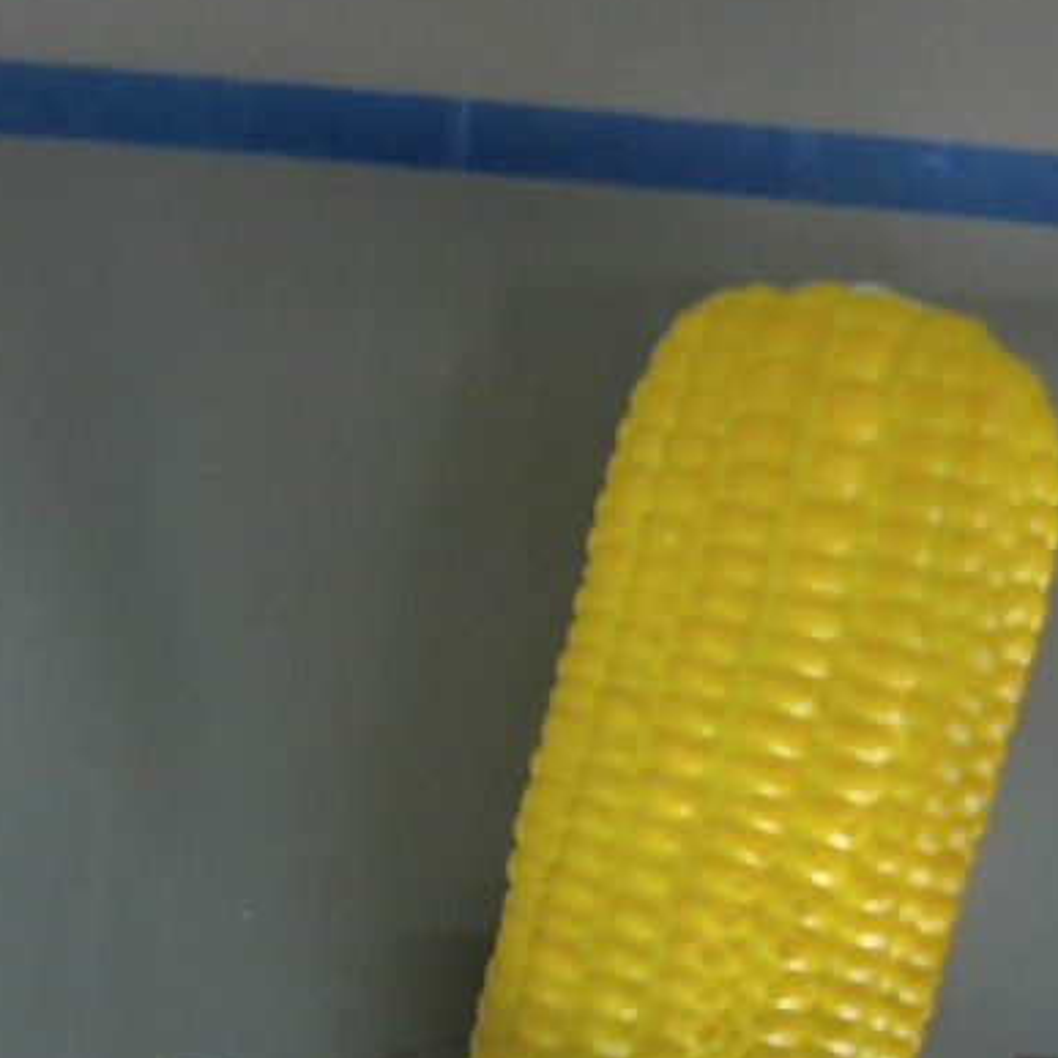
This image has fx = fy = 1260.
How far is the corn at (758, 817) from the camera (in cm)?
13.1
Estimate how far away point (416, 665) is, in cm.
16.8
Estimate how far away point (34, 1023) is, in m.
0.17
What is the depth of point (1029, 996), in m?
0.17
